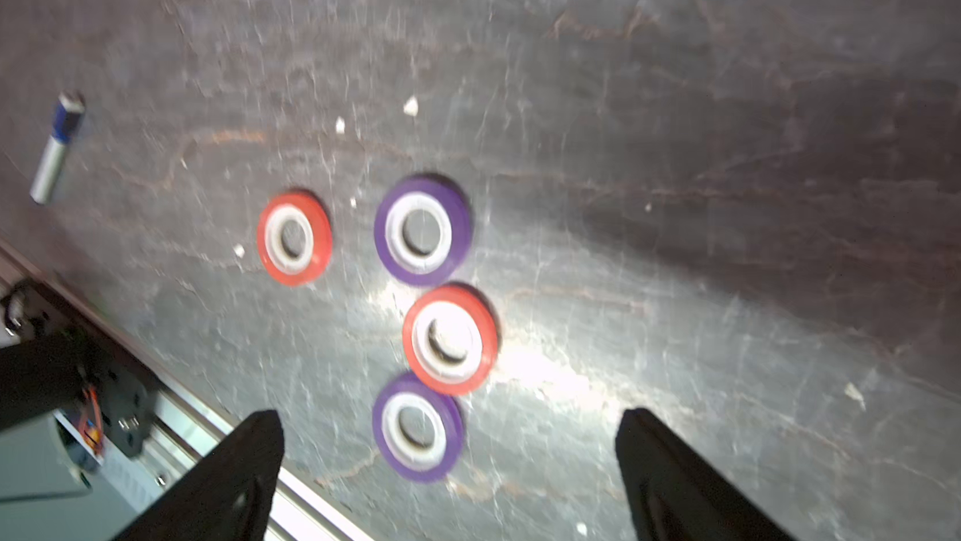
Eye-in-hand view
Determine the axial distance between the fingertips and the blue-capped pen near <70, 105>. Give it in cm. The approach depth from the fingertips to the blue-capped pen near <70, 105> is about 26.8 cm.
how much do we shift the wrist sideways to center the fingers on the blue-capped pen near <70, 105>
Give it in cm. The left-right offset of the blue-capped pen near <70, 105> with respect to the end effector is 32.2 cm to the left.
